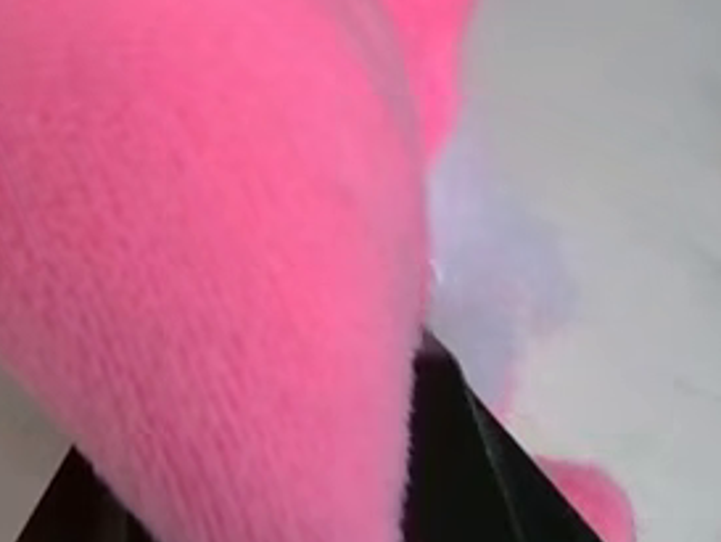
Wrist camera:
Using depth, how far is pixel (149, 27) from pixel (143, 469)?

Roughly 27 mm in a straight line.

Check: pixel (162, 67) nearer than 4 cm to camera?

no

